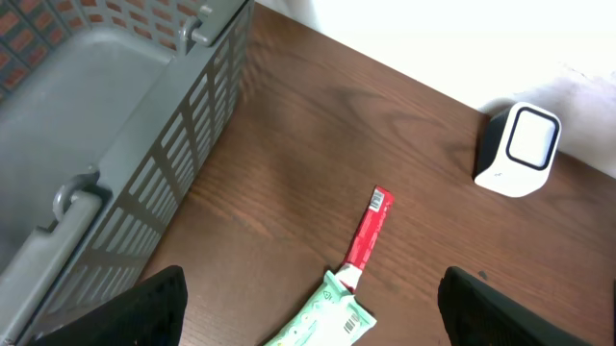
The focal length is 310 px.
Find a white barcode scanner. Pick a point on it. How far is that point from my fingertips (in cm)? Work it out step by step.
Where the fingertips would meet: pixel (306, 283), depth ≈ 9.5 cm
White barcode scanner: pixel (523, 131), depth ≈ 45.7 cm
Forward = object depth - fingertip depth = 45.7 - 9.5 = 36.2 cm
Right of the fingertips ≈ 31.5 cm
Down from the fingertips ≈ -9.6 cm
Straight-line distance = √(forward² + right² + down²) = √(36.2² + 31.5² + (-9.6)²) = 48.9 cm
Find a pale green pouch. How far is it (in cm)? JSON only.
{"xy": [330, 323], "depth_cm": 36.6}
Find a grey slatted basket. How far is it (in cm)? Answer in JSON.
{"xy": [120, 67], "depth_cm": 42.3}
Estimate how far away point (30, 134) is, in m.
0.372
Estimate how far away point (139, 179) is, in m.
0.196
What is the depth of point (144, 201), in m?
0.224
